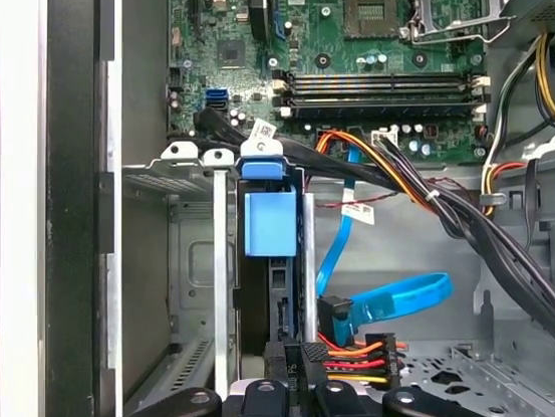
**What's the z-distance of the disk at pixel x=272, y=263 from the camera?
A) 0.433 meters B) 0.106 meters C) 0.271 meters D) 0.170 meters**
D) 0.170 meters

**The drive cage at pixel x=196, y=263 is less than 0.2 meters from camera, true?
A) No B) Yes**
A) No

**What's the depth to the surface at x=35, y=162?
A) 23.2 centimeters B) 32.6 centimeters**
B) 32.6 centimeters

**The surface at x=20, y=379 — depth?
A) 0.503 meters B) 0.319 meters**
B) 0.319 meters

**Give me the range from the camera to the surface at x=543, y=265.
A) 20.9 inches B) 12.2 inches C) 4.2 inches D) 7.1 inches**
B) 12.2 inches

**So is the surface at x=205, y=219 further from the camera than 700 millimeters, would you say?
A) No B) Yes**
A) No

